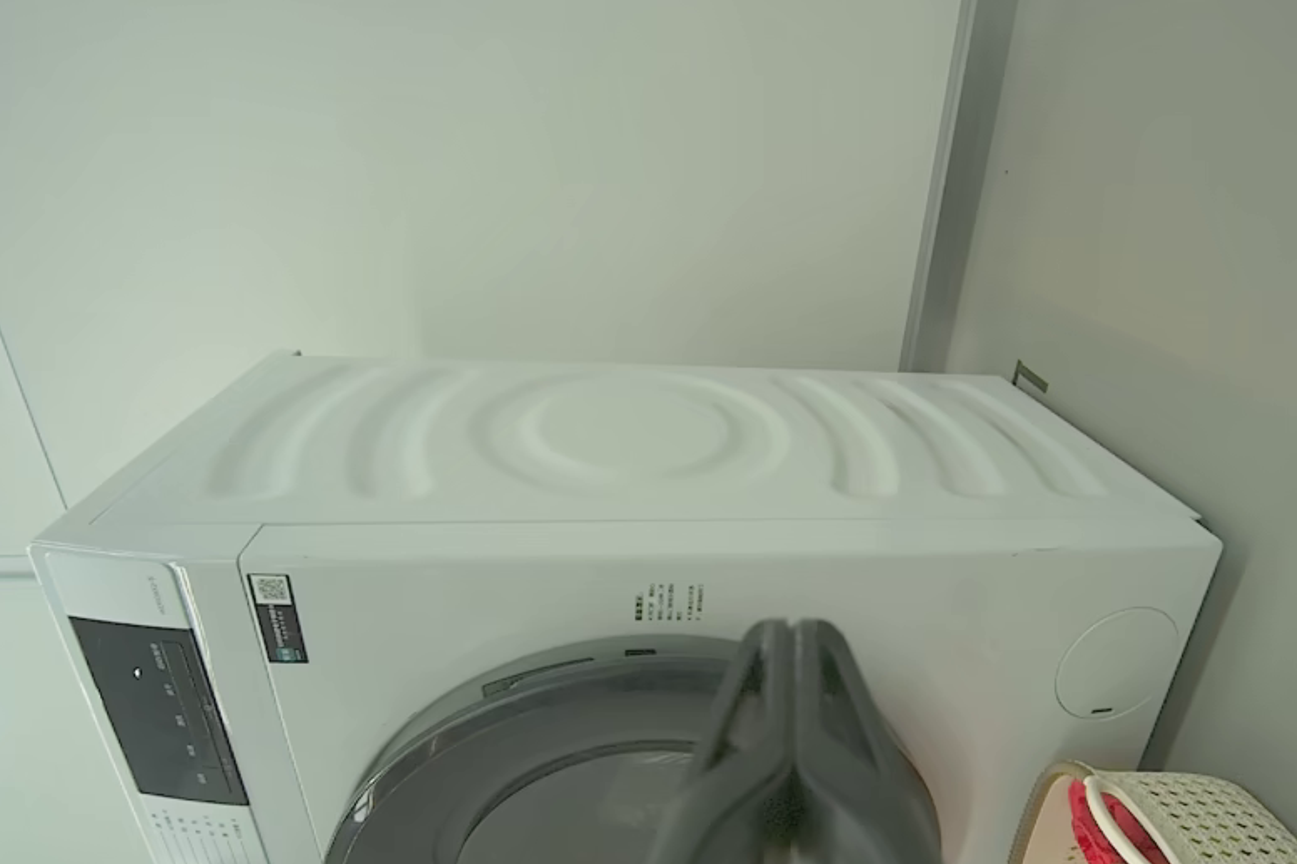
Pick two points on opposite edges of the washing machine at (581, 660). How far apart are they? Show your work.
Physical size ≈ 73.6 cm
Edge pixels: (132, 808), (1144, 477)
Size in the image = √((1144 - 132)² + (808 - 477)²) = 1065 px
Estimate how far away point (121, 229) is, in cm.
82.6
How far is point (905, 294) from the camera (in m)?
1.024
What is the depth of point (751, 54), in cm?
85.2
